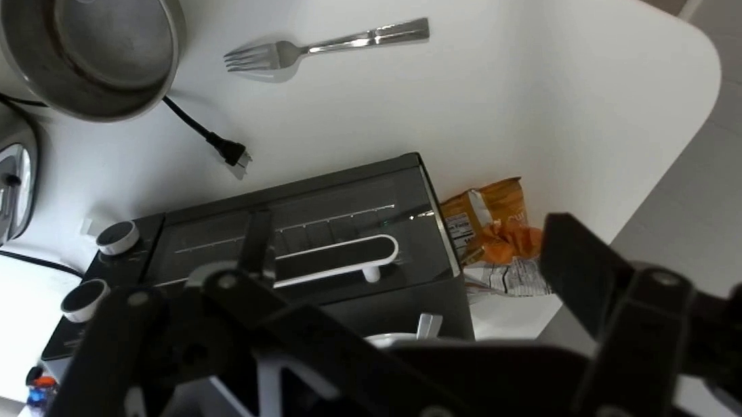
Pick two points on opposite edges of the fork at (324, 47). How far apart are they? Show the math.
Physical size ≈ 20.7 cm
Opposite edges: (225, 63), (429, 31)
Apparent size = √((429 - 225)² + (63 - 31)²) = 206 px
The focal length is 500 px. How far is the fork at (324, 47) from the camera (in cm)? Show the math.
Depth = focal length × physical size / apparent size = 500 × 20.7 / 206 = 50.2 cm
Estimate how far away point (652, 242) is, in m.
1.084
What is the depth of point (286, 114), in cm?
53.3
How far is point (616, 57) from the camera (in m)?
0.494
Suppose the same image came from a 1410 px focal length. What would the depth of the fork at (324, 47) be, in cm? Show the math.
Depth = focal length × physical size / apparent size = 1410 × 20.7 / 206 = 141.7 cm
